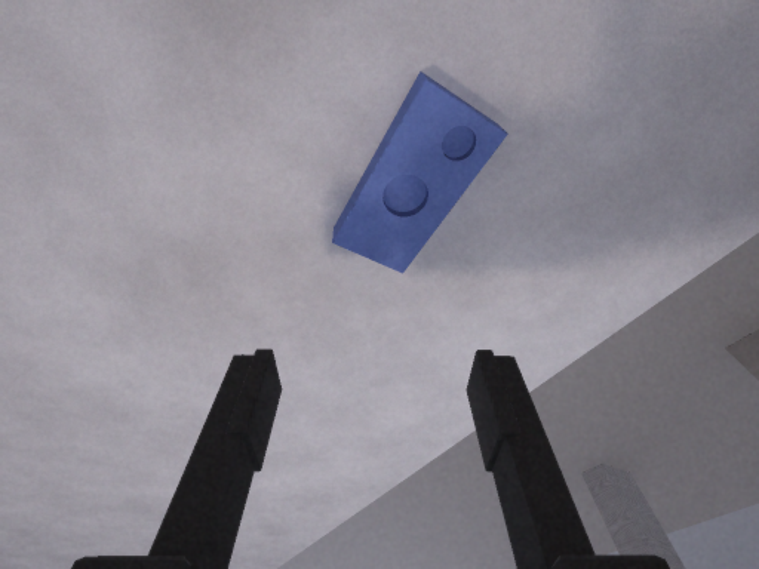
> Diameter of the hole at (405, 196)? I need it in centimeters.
2.0 centimeters.
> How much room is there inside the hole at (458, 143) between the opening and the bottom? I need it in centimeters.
0.4 centimeters.
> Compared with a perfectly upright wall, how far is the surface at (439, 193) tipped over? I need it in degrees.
90°.
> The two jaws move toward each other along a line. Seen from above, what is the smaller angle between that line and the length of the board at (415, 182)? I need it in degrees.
61°.
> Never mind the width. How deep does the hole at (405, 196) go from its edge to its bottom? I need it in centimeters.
0.5 centimeters.
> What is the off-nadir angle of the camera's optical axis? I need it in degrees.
39°.
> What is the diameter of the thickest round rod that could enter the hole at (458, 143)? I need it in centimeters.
1.4 centimeters.
